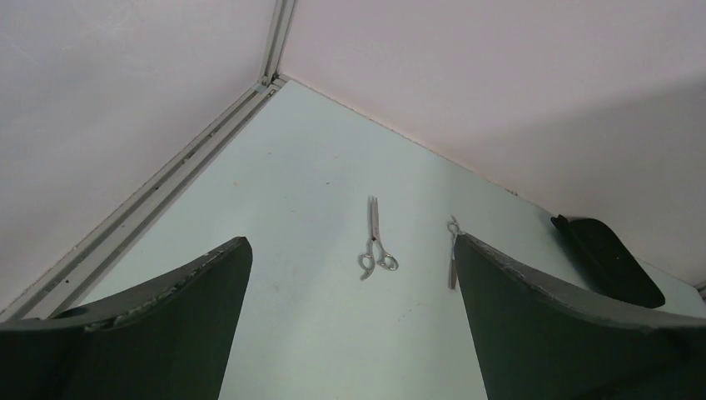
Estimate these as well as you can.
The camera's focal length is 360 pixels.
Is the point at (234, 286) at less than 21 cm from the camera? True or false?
true

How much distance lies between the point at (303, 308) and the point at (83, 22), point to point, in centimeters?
about 36.1 cm

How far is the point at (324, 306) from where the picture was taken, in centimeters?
about 46.0 cm

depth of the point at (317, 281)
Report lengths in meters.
about 0.479 m

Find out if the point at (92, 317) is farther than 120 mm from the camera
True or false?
false

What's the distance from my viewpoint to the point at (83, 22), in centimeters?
about 30.1 cm

